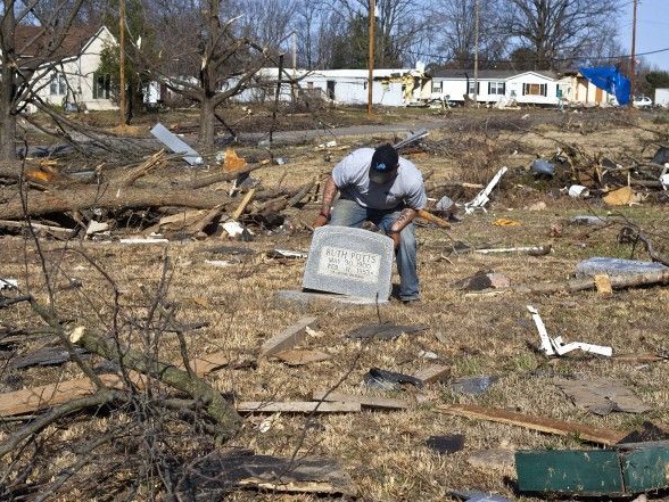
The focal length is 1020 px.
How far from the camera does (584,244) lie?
44.2 feet

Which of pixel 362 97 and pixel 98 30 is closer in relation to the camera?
pixel 98 30

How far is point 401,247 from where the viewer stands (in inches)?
365

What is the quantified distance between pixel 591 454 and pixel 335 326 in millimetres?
3794

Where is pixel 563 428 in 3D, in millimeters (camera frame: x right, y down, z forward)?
(1279, 990, 5696)

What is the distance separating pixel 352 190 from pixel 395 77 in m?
65.2

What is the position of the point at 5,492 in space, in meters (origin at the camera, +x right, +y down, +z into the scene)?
(-1.40, 1.03, 4.34)

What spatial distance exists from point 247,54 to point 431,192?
17.9 m

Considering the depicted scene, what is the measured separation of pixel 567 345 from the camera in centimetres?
751

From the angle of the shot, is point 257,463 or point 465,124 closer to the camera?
point 257,463

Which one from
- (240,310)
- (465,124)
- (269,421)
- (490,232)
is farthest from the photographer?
(465,124)

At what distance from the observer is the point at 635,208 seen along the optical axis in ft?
58.7

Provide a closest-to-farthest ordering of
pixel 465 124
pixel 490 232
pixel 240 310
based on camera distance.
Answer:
1. pixel 240 310
2. pixel 490 232
3. pixel 465 124

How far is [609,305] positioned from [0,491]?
6.27 m

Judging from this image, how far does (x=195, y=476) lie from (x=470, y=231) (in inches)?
435

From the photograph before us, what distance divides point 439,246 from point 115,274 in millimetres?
4463

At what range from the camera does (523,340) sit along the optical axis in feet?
25.7

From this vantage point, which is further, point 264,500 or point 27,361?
point 27,361

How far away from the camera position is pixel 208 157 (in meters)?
26.2

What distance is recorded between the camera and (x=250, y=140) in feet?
107

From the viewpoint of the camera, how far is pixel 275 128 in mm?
38680

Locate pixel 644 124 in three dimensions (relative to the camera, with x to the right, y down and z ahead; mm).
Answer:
(13304, -5419, 43826)

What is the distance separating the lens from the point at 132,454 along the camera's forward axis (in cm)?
468
